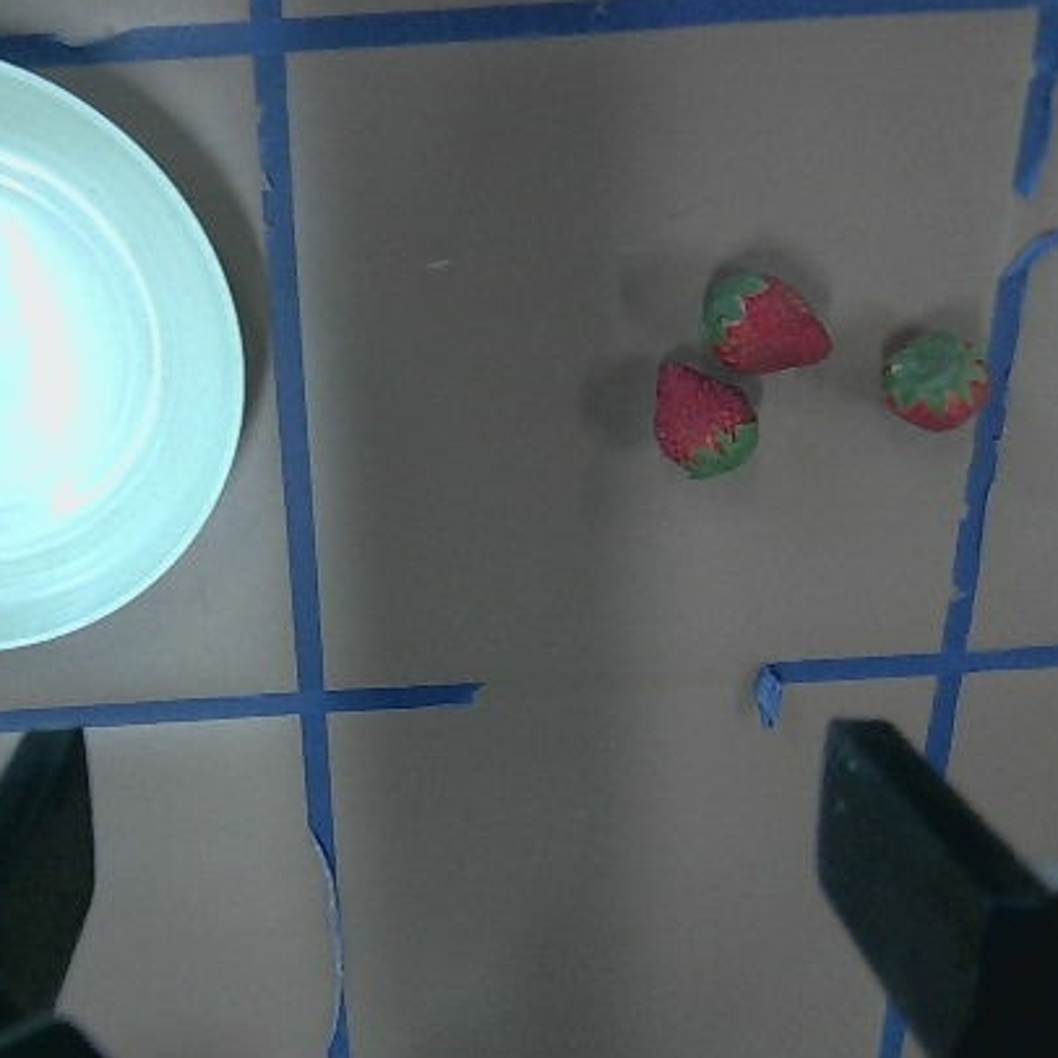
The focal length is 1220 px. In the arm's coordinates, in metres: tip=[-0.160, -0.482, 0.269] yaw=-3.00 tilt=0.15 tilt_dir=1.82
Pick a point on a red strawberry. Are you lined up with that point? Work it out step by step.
Red strawberry: at (764, 327)
Spot straight below the gripper: (402, 303)
Error right in the picture ≈ 0.111 m
Error up in the picture ≈ -0.004 m
Picture right, in the arm's axes = (cos(yaw), sin(yaw)) = (cos(-3.00), sin(-3.00)) = (-0.990, -0.141)
Picture up, in the arm's axes = (-sin(yaw), cos(yaw)) = (0.141, -0.990)
Move = error right × picture right + error up × picture up = 0.111 × (-0.990, -0.141) + (-0.004) × (0.141, -0.990) = (-0.110, -0.012) m
New position = tip + move = (-0.160, -0.482) + (-0.110, -0.012) = (-0.270, -0.494) m
Distance to move = √((-0.110)² + (-0.012)²) = 0.111 m
Lined up (within 0.02 m)? 0.111 ≥ 0.02, so no
